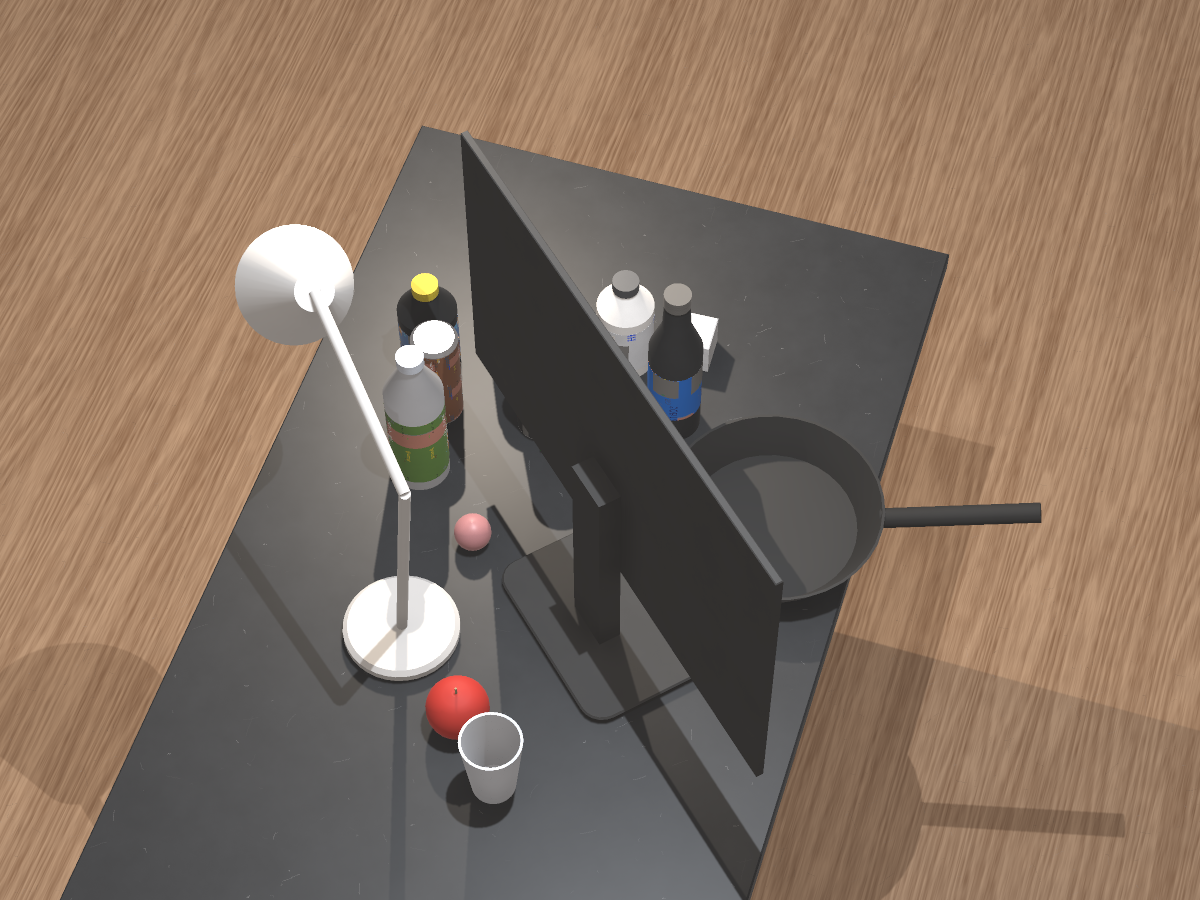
The bottle at [677, 361] or the surface at [1197, 792], which one's closer?
Answer: The bottle at [677, 361]
The monitor at [616, 499] — depth in centimetres? Spell it out.
Answer: Two hundred sixty-one centimetres
Give the depth of the pan at [817, 499] relative to the camera. [centimetres] Spell it out.
Answer: Two hundred ninety-four centimetres
The pan at [817, 499] is how far from the cup at [491, 755] in centimetres? Spell it out.
Answer: Forty-eight centimetres
